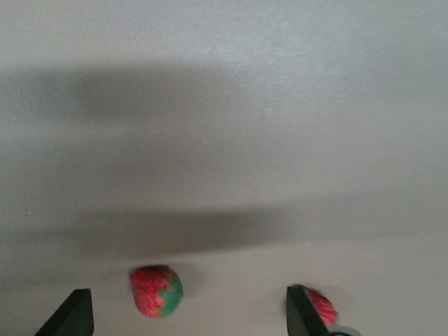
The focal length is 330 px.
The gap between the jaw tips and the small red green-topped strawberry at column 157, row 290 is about 2.5 in.
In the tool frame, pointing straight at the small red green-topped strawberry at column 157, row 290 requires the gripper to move down.
